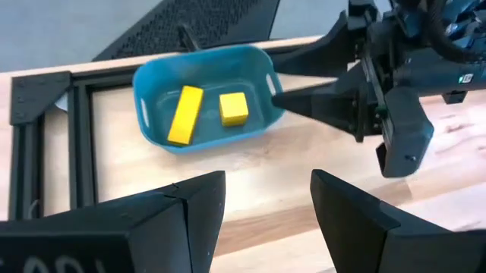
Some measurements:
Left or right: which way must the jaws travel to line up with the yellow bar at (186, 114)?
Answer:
Left.
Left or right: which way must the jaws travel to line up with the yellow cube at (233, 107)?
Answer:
Left.
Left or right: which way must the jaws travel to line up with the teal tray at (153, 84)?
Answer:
Left.
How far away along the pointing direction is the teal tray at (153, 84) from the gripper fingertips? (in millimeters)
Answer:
203 mm.
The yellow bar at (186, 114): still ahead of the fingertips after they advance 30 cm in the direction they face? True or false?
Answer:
False.
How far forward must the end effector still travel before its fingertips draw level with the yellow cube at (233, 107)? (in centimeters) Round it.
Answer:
19 cm.
